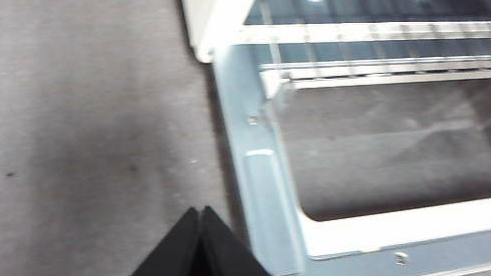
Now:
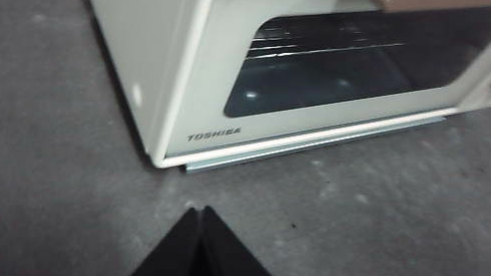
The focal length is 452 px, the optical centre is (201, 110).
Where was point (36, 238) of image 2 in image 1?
[77, 110]
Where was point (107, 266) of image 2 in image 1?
[140, 147]
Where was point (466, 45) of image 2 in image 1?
out of view
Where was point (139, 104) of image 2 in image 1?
out of view
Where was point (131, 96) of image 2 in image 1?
out of view
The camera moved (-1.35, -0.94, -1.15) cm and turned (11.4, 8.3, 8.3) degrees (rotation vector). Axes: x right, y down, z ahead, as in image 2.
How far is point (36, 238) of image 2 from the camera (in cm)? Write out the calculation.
Match in image 1: (77, 110)
Lens distortion: small
Corrected for the turn = (77, 110) rotated by (-11.4, -8.3, -8.3) degrees = (7, 228)
Shift in x = 7 - 36 = -29 px
Pixels from centre = 7 - 201 = -194 px
Depth = (focal length × move right - pixels from centre × move ahead) / shift = (452 × (-1.35) - (-194) × (-1.15)) / (-29) = (-610.2 - 223.1) / (-29) = -833.3 / (-29) = 28.7 cm
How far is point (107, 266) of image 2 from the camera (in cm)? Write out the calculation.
Match in image 1: (140, 147)
Lens distortion: small
Corrected for the turn = (140, 147) rotated by (-11.4, -8.3, -8.3) degrees = (81, 257)
Shift in x = 81 - 107 = -26 px
Pixels from centre = 81 - 201 = -120 px
Depth = (focal length × move right - pixels from centre × move ahead) / shift = (452 × (-1.35) - (-120) × (-1.15)) / (-26) = (-610.2 - 138) / (-26) = -748.2 / (-26) = 28.8 cm
